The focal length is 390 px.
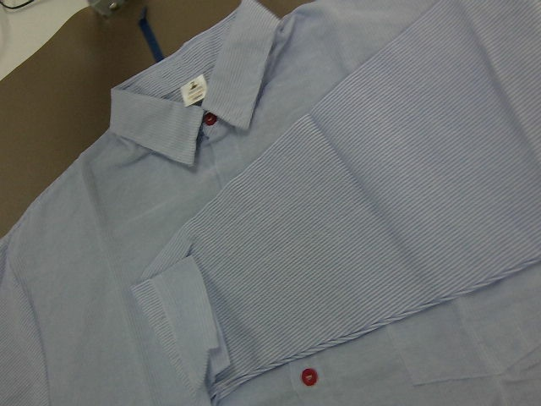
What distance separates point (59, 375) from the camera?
343 mm

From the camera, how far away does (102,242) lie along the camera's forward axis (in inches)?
13.38

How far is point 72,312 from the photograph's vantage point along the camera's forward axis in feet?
1.125

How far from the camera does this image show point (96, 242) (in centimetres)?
34.2
